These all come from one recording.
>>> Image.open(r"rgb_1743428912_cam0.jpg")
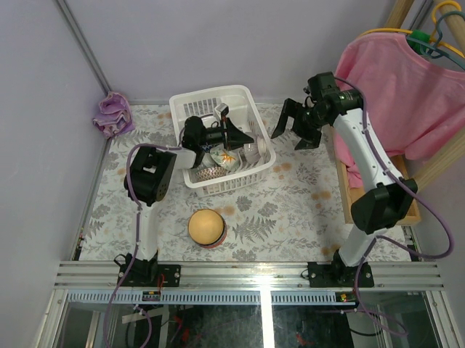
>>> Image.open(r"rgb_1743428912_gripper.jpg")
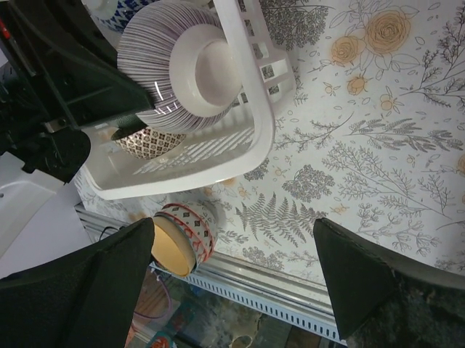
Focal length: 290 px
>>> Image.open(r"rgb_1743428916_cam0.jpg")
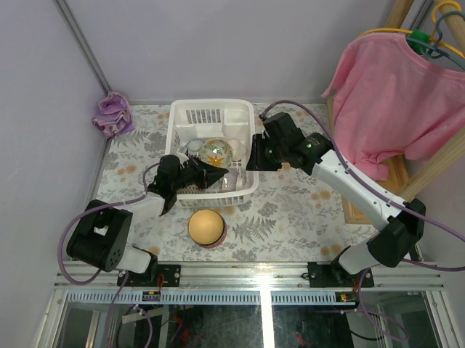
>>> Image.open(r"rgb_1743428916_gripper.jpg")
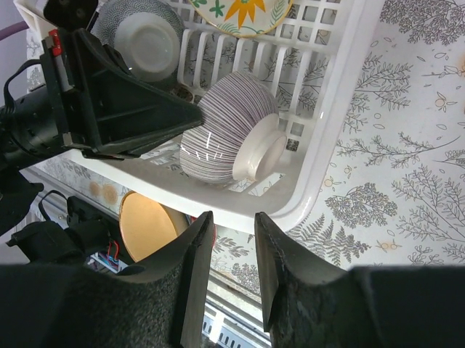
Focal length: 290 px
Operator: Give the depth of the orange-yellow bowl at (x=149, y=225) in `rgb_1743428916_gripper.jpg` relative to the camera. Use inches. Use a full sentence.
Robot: Looking through the camera, the orange-yellow bowl at (x=149, y=225) in `rgb_1743428916_gripper.jpg` is about 13.4 inches away.
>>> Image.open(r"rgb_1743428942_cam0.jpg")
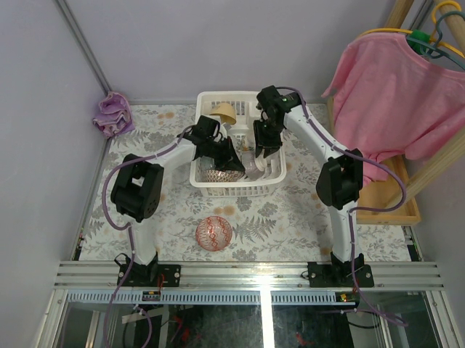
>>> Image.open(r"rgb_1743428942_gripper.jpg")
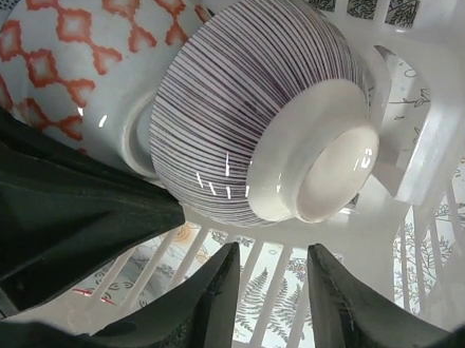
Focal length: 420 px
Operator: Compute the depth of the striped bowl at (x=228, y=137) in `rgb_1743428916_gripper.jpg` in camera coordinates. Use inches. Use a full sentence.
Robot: By my estimate, the striped bowl at (x=228, y=137) in `rgb_1743428916_gripper.jpg` is 9.0 inches from the camera.
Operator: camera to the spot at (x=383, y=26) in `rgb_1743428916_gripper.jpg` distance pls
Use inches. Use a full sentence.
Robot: In camera coordinates, the spot at (x=383, y=26) in `rgb_1743428916_gripper.jpg` has a depth of 11.2 inches.
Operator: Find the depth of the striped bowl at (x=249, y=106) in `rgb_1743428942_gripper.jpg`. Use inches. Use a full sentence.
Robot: Looking through the camera, the striped bowl at (x=249, y=106) in `rgb_1743428942_gripper.jpg` is about 6.2 inches away.
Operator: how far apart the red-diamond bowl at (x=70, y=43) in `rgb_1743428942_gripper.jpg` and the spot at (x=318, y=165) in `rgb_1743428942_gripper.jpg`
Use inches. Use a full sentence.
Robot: The red-diamond bowl at (x=70, y=43) in `rgb_1743428942_gripper.jpg` and the spot at (x=318, y=165) in `rgb_1743428942_gripper.jpg` sit about 4.3 inches from each other.
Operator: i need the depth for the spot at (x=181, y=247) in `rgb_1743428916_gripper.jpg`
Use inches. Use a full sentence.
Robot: The depth at the spot at (x=181, y=247) in `rgb_1743428916_gripper.jpg` is 3.8 inches.
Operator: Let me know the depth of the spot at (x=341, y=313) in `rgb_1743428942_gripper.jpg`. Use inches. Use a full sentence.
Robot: Along the camera's viewing axis, the spot at (x=341, y=313) in `rgb_1743428942_gripper.jpg` is 3.1 inches out.
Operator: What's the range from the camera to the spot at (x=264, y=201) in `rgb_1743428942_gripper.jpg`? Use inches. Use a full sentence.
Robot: The camera is separated from the spot at (x=264, y=201) in `rgb_1743428942_gripper.jpg` by 6.8 inches.
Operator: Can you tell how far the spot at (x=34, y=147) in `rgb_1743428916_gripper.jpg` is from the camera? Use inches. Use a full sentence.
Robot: The camera sees the spot at (x=34, y=147) in `rgb_1743428916_gripper.jpg` at a depth of 9.6 inches.
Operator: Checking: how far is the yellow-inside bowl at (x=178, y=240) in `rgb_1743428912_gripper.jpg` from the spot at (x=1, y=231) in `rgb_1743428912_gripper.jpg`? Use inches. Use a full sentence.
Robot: Taking depth into account, the yellow-inside bowl at (x=178, y=240) in `rgb_1743428912_gripper.jpg` and the spot at (x=1, y=231) in `rgb_1743428912_gripper.jpg` are 8.5 inches apart.
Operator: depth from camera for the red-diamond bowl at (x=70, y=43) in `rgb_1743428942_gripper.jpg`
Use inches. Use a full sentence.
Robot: The distance from the camera to the red-diamond bowl at (x=70, y=43) in `rgb_1743428942_gripper.jpg` comes out to 6.8 inches.
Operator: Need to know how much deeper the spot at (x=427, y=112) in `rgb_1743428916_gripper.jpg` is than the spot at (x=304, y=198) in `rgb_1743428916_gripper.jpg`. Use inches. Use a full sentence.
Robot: Seen from the camera, the spot at (x=427, y=112) in `rgb_1743428916_gripper.jpg` lies further off than the spot at (x=304, y=198) in `rgb_1743428916_gripper.jpg` by about 2.8 inches.
